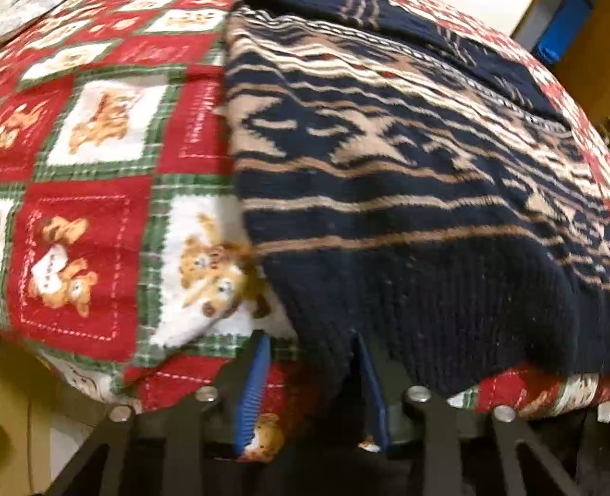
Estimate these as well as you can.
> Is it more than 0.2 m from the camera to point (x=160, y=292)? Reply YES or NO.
NO
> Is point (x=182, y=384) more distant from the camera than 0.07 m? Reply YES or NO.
YES
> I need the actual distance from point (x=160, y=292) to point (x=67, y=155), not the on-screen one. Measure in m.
0.110
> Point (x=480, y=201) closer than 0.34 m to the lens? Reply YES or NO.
YES
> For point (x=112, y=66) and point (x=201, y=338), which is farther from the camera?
point (x=112, y=66)
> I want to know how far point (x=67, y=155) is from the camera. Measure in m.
0.128
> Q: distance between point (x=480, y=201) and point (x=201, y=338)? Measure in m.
0.153
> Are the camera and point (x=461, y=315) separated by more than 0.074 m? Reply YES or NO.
YES
